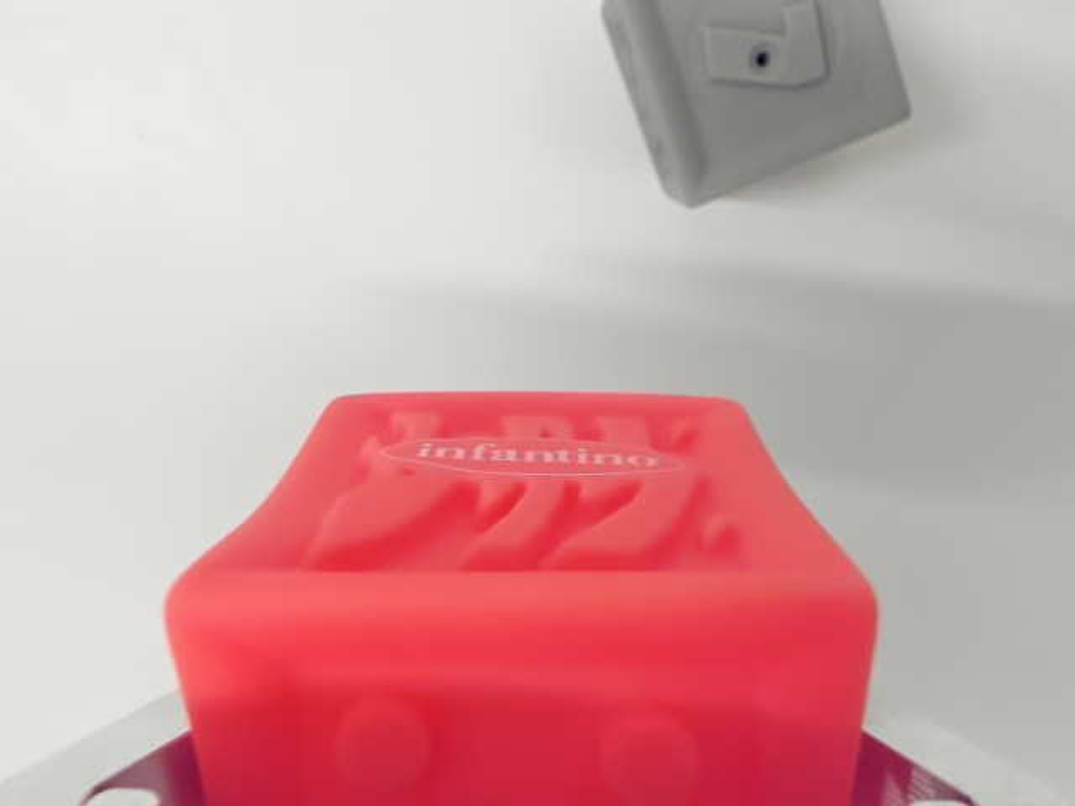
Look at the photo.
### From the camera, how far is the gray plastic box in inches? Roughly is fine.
8

